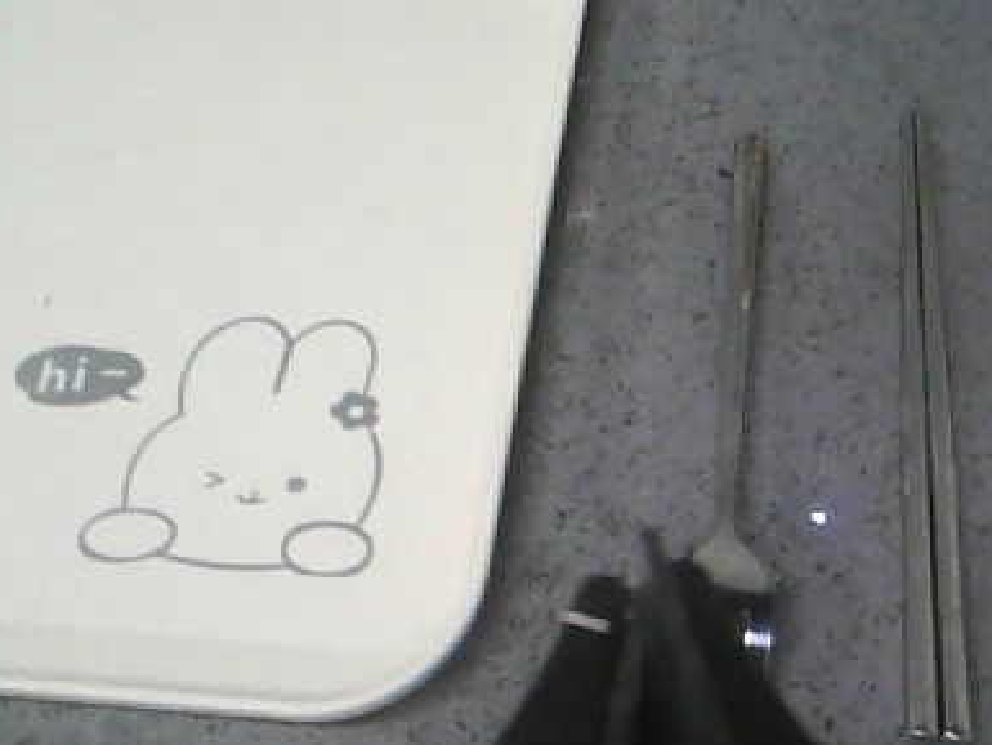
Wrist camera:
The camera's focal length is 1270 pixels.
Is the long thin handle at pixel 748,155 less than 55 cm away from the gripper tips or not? yes
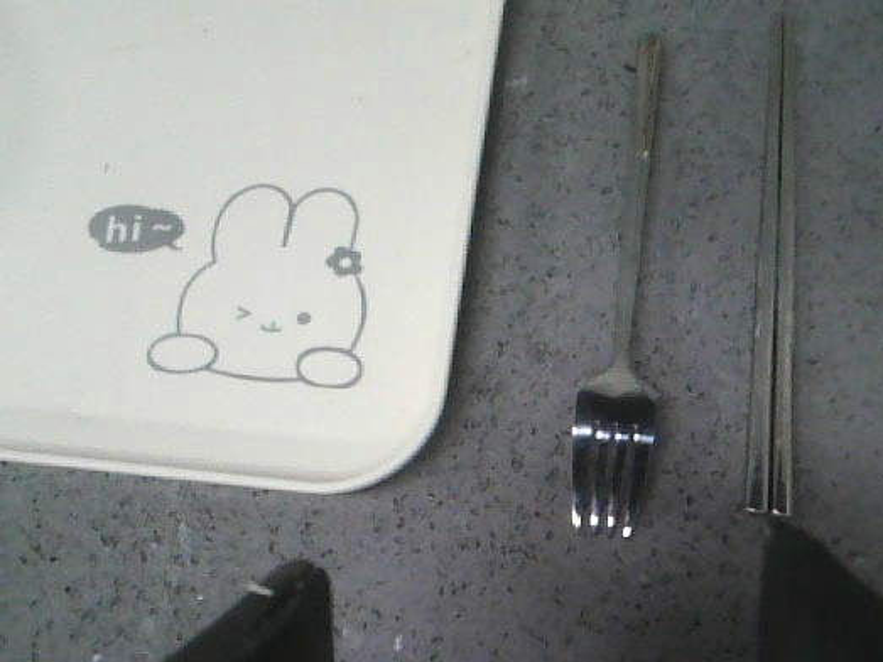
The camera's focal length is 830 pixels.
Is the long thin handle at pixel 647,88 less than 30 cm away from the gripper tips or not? yes
